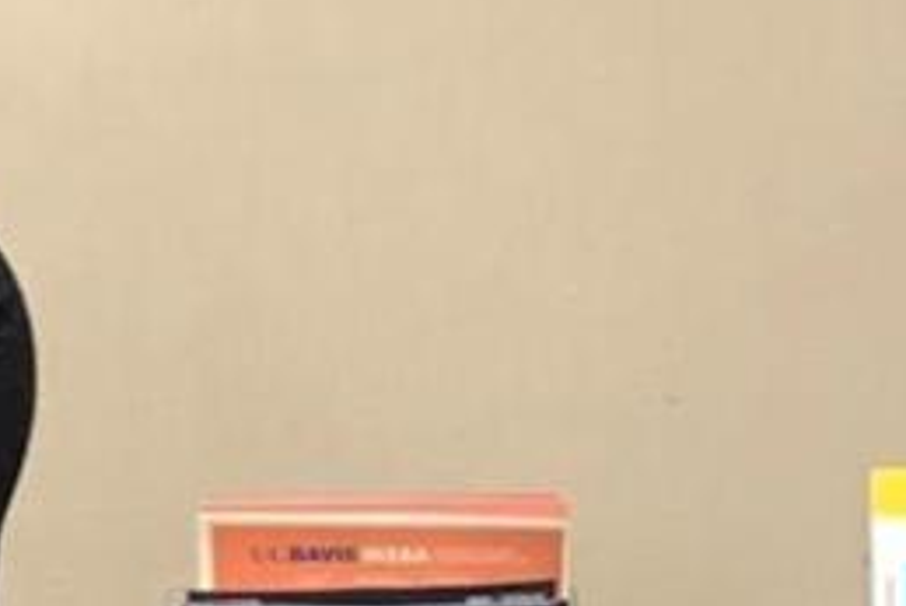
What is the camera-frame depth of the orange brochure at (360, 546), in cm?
197.9
